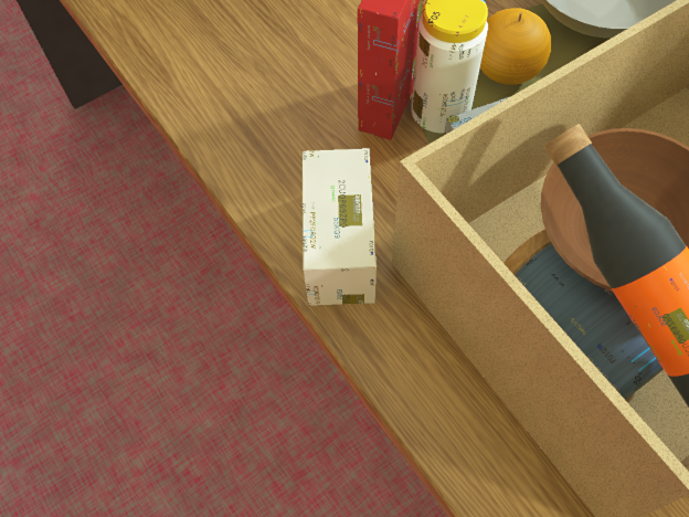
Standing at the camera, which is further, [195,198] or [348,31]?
[195,198]

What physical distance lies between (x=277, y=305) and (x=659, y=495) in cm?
95.4

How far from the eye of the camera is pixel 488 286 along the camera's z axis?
0.548 meters

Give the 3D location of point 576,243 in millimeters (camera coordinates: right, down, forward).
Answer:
(199, -13, 632)

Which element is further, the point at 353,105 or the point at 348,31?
the point at 348,31

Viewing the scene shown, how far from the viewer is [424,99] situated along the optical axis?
2.461ft

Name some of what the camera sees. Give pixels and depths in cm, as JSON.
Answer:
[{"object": "box", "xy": [387, 59], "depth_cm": 68.3}, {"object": "bottle", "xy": [664, 289], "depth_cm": 51.4}]

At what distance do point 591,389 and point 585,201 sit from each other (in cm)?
13.8

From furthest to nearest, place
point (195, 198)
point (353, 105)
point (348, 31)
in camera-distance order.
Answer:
1. point (195, 198)
2. point (348, 31)
3. point (353, 105)

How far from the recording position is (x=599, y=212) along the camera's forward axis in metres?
0.532

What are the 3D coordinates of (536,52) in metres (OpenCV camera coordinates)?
(0.199, -0.214, 0.764)

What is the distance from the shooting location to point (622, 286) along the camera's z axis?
53.1cm

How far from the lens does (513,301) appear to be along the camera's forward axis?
0.523 meters

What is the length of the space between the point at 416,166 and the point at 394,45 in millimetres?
157

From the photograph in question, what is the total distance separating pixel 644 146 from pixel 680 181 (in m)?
0.043

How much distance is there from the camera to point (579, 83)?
0.634 m

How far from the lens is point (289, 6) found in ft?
2.906

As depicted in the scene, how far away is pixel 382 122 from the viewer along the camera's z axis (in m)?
0.766
